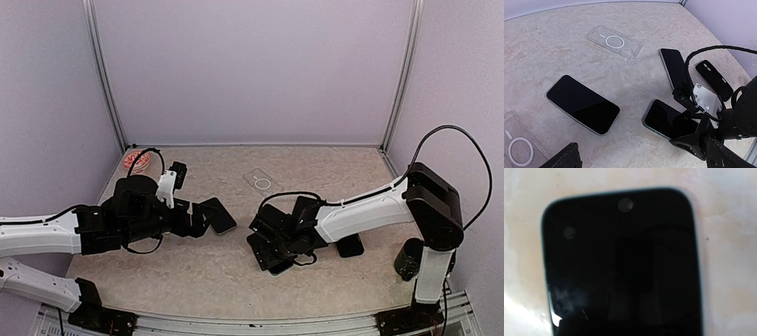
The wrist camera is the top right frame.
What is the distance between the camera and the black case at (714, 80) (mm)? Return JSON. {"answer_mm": 444}
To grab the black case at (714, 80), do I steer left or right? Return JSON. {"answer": "right"}
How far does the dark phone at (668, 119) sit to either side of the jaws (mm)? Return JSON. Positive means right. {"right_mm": 60}
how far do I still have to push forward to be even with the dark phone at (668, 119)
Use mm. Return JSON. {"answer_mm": 183}
